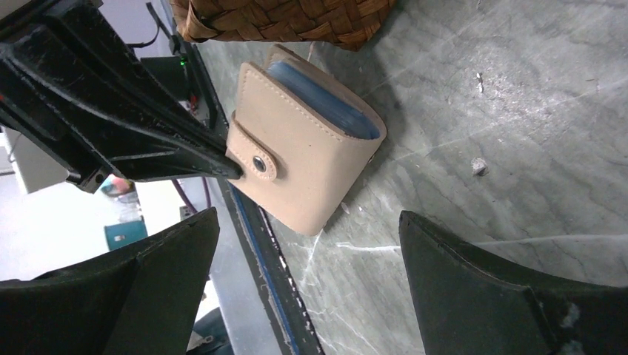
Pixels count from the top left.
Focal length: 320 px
[request] Need depth of the spot at pixel (x=250, y=101) from the camera.
Options: 6.3 inches | 11.2 inches
[reply] 6.3 inches
[request] Taking depth into account, what's the distance between the spot at pixel (x=172, y=115) and the spot at pixel (x=115, y=185)?
Options: 57.8 inches | 27.2 inches | 122.8 inches | 260.8 inches
[reply] 122.8 inches
[request] Can you tell me which is farther away, the spot at pixel (x=575, y=31) or the spot at pixel (x=115, y=185)?
Options: the spot at pixel (x=575, y=31) | the spot at pixel (x=115, y=185)
[reply] the spot at pixel (x=115, y=185)
[request] Identify the one closer to the camera: the spot at pixel (x=164, y=258) or the spot at pixel (x=46, y=205).
Options: the spot at pixel (x=46, y=205) | the spot at pixel (x=164, y=258)
[reply] the spot at pixel (x=164, y=258)
